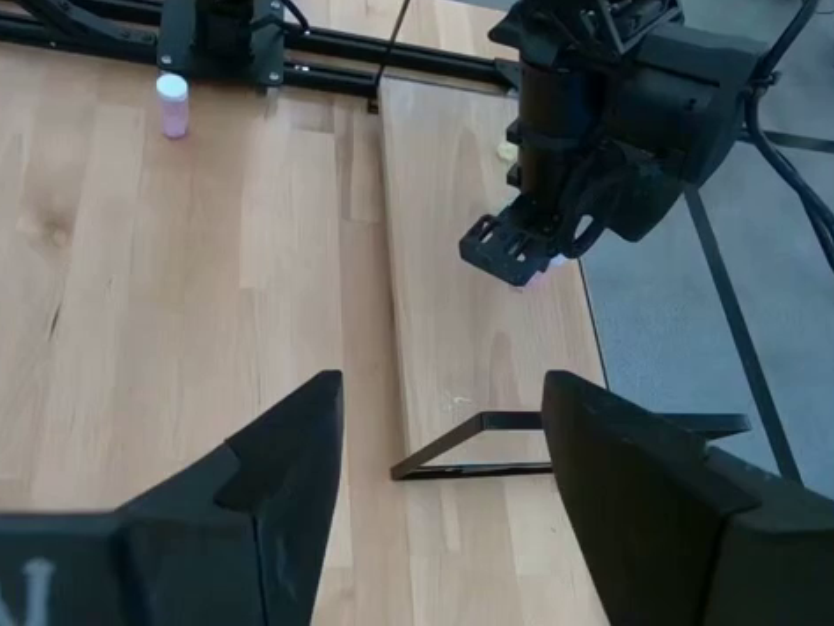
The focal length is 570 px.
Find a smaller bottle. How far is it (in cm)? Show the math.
Location: (173, 88)
Edge pixels: (172, 74), (172, 138)
Size in the image = 138 - 74 = 64 px
Physical size: about 6.2 cm
Distance = focal length * physical size / size in the image = 570 * 6.2 / 64 = 55.2 cm
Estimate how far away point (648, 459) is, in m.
0.07
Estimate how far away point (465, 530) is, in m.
0.48
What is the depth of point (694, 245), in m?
1.90
